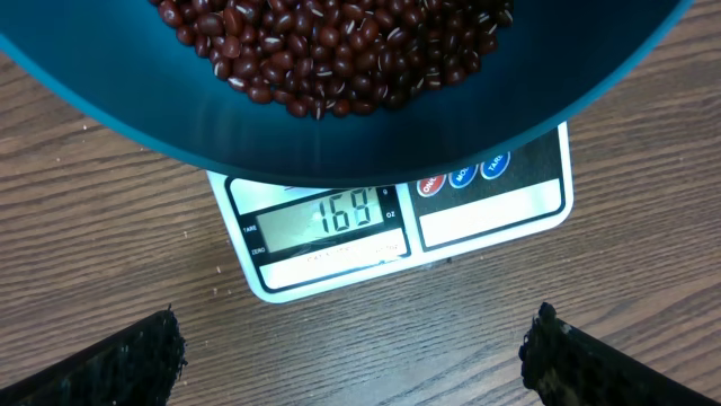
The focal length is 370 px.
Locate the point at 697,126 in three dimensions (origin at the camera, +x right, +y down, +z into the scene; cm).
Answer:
(16.8, -3.9, 18.1)

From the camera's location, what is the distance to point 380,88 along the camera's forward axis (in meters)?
0.121

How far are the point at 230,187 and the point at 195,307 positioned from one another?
69mm

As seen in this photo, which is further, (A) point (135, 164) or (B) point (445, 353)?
(B) point (445, 353)

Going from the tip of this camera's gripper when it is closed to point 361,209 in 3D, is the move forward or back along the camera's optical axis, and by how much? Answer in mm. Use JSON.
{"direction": "forward", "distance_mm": 64}

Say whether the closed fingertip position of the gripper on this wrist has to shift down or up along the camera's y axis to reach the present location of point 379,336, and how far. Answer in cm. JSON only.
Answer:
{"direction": "down", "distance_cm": 3.4}

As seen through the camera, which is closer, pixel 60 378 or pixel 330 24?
pixel 60 378

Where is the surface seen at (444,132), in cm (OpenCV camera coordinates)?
(2.2, -1.9, 9.7)

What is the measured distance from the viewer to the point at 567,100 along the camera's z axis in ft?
0.244

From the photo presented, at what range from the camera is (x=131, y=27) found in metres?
0.103

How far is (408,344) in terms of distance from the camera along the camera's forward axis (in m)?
0.188

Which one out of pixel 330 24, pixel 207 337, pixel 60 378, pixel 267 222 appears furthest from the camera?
pixel 207 337

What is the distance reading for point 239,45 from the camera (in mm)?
117

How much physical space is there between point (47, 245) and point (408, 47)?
0.607ft

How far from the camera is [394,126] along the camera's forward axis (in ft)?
0.382

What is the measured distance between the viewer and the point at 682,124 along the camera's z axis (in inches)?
7.09

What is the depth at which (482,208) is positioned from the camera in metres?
0.163

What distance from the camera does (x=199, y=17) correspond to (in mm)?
116

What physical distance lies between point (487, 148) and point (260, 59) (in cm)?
8.2

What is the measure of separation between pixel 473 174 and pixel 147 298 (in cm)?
16.5

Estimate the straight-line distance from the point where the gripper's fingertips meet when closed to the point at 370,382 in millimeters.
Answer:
111

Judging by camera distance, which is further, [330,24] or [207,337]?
[207,337]

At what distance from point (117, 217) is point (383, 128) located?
136mm

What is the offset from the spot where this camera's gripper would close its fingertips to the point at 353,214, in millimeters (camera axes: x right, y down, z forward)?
(-3, -29, 65)

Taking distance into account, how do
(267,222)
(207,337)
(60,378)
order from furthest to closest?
1. (207,337)
2. (267,222)
3. (60,378)

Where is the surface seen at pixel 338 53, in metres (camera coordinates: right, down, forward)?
(-0.008, -0.049, 0.119)

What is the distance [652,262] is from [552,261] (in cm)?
5.5
